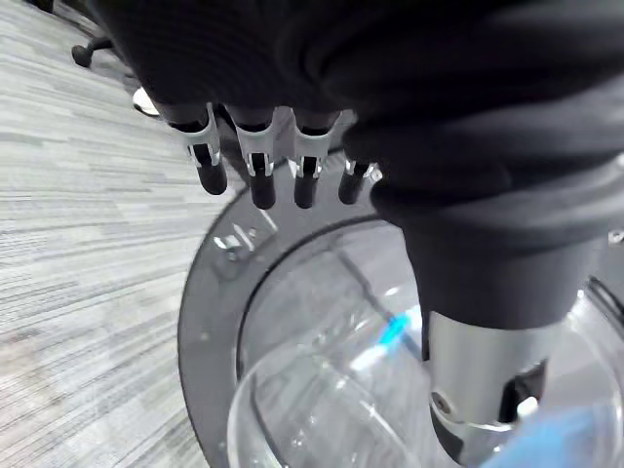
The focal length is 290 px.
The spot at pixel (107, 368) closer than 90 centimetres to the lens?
yes
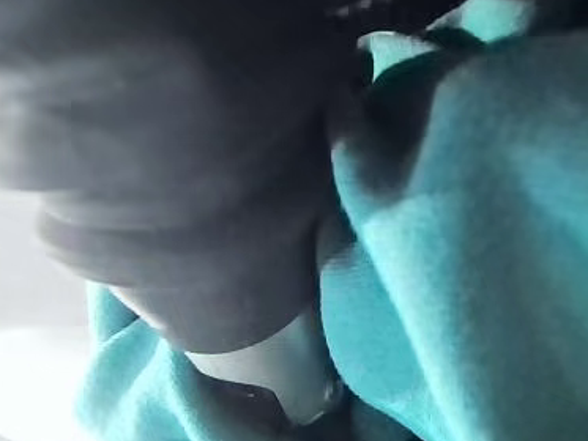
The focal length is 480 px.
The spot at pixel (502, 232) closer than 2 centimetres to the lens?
no
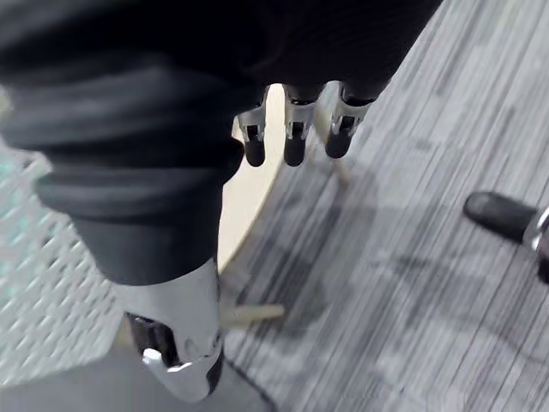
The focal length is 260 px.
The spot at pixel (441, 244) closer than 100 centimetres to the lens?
yes
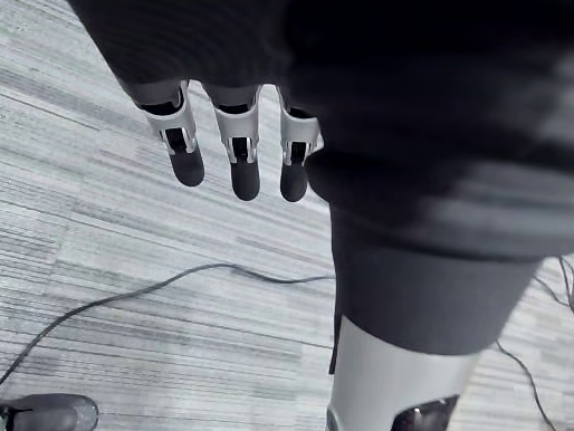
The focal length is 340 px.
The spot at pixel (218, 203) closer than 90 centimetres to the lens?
yes
